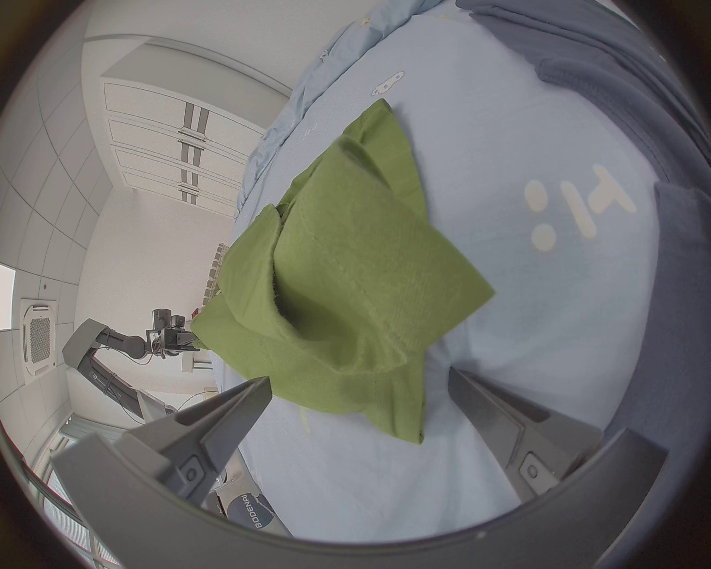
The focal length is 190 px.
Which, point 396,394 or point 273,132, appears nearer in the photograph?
point 396,394

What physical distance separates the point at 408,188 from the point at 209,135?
173.8 centimetres

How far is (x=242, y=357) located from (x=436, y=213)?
22.5 centimetres

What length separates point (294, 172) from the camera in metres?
0.321

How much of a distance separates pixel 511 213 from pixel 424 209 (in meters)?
0.043

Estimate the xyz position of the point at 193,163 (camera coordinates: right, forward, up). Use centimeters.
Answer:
(-140.9, 119.1, 107.1)

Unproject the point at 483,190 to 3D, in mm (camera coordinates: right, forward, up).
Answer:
(62, 76, 45)

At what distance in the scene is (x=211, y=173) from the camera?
4.464ft

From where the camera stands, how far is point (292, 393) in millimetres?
134

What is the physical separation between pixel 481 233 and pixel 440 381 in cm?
6.8

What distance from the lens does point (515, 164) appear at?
0.064 meters

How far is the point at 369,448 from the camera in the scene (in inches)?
3.57

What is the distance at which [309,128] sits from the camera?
35.2cm

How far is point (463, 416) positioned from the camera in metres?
0.065

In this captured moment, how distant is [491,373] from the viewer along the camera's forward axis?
2.39 inches

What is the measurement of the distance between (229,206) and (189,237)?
815 millimetres

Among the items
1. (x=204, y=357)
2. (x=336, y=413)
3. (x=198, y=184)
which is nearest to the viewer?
(x=336, y=413)

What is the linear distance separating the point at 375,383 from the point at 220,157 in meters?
1.907

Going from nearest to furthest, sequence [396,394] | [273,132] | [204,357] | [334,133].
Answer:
[396,394] → [334,133] → [273,132] → [204,357]

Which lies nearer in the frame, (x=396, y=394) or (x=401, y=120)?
(x=396, y=394)

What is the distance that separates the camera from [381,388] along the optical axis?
0.295 feet

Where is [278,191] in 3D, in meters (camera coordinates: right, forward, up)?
(-0.162, 0.371, 0.201)

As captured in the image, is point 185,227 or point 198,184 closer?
point 198,184
